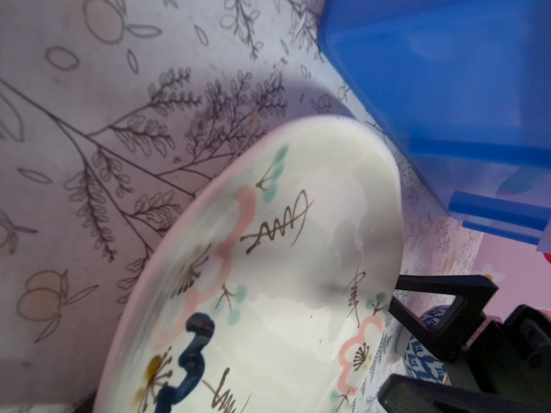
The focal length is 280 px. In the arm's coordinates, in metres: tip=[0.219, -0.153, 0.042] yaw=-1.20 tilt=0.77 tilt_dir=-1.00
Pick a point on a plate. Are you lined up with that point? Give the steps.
Plate: at (241, 359)
Where the gripper would land, going straight down: (210, 359)
Offset right in the image ≈ 0.017 m
Offset up in the image ≈ -0.011 m
Image right, in the arm's axes = (cos(yaw), sin(yaw)) = (cos(-1.20), sin(-1.20)) = (0.362, -0.932)
Image up, in the arm's axes = (-sin(yaw), cos(yaw)) = (0.932, 0.362)
Move = offset right * image right + offset up * image up = 0.017 * (0.362, -0.932) + (-0.011) * (0.932, 0.362) = (-0.004, -0.020) m
Goal = tip + move = (0.219, -0.153) + (-0.004, -0.020) = (0.215, -0.173) m
Distance to move = sqrt((-0.004)^2 + (-0.020)^2) = 0.02040 m
Lined up (within 0.02 m)? 0.02040 >= 0.02, so no
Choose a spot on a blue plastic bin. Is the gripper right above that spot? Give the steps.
Blue plastic bin: at (510, 76)
Where the gripper would land, going straight down: (210, 359)
Offset right in the image ≈ 0.080 m
Offset up in the image ≈ 0.096 m
Image right, in the arm's axes = (cos(yaw), sin(yaw)) = (cos(-1.20), sin(-1.20)) = (0.362, -0.932)
Image up, in the arm's axes = (-sin(yaw), cos(yaw)) = (0.932, 0.362)
Move = offset right * image right + offset up * image up = 0.080 * (0.362, -0.932) + 0.096 * (0.932, 0.362) = (0.118, -0.040) m
Goal = tip + move = (0.219, -0.153) + (0.118, -0.040) = (0.337, -0.193) m
Distance to move = sqrt(0.118^2 + (-0.040)^2) = 0.125 m
Lined up (within 0.02 m)? 0.125 >= 0.02, so no
